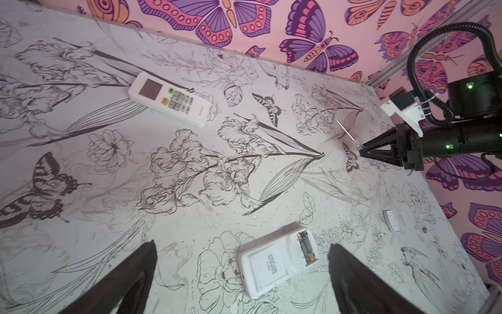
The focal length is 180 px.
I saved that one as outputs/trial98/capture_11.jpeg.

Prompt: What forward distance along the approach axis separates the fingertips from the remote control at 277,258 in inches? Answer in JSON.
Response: {"value_in": 4.6}

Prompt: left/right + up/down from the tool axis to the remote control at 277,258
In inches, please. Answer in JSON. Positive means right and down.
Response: {"right_in": 2.4, "down_in": 6.9}

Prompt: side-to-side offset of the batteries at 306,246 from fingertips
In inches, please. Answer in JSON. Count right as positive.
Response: {"right_in": 4.6}

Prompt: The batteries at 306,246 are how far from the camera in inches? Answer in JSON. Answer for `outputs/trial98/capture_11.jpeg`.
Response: {"value_in": 12.2}

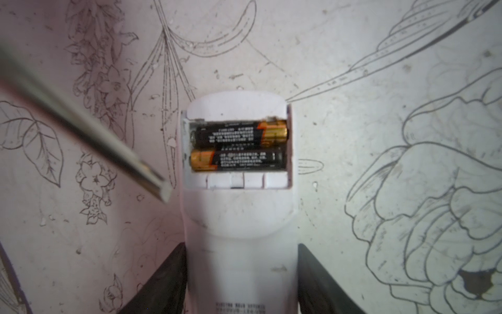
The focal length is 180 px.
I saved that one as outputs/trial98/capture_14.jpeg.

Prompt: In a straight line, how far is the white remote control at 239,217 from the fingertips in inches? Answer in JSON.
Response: {"value_in": 1.3}

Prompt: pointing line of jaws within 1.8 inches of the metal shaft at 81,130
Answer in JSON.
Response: {"value": false}

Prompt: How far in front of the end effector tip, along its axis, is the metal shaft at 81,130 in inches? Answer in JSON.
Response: {"value_in": 1.6}

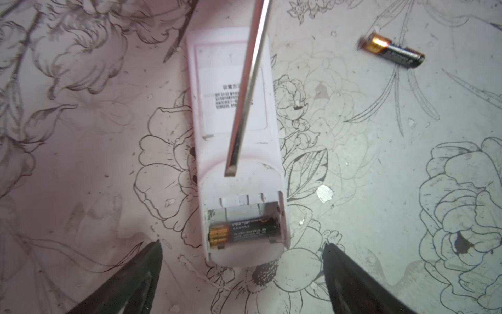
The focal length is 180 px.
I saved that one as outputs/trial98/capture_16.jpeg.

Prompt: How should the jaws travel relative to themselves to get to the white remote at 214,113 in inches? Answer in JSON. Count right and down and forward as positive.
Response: {"right_in": -0.6, "down_in": -2.3, "forward_in": 2.0}

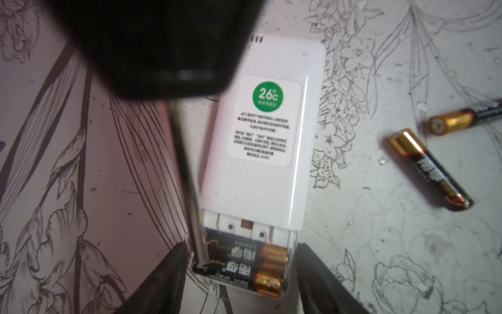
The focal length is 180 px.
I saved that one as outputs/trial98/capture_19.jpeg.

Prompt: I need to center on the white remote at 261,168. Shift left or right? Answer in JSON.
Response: {"value": "right"}

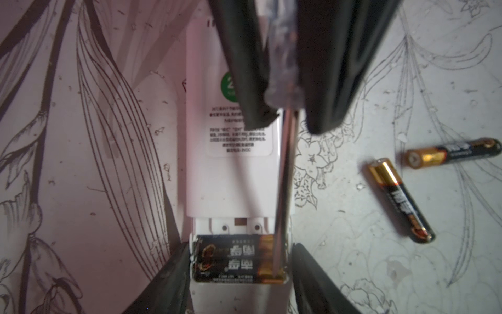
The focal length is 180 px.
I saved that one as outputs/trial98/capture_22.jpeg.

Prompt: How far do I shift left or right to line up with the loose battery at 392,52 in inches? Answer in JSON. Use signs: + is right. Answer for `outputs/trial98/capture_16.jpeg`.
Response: {"right_in": 4.6}

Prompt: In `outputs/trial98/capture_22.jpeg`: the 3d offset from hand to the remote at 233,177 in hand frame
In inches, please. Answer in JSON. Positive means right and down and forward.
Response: {"right_in": -0.1, "down_in": -1.6, "forward_in": 0.3}

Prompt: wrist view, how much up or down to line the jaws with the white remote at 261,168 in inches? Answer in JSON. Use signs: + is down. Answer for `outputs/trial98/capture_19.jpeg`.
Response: {"down_in": -1.7}

